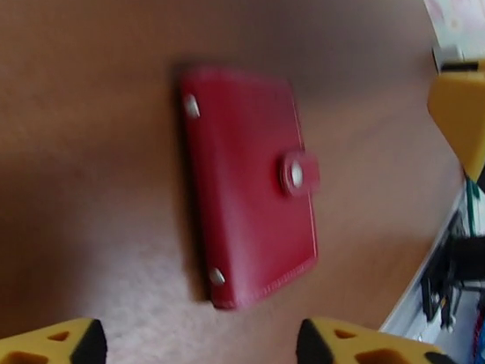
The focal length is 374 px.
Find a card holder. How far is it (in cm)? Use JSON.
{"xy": [250, 192], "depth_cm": 16.3}
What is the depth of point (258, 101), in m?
0.175
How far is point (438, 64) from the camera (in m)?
0.466
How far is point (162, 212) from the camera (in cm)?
14.8
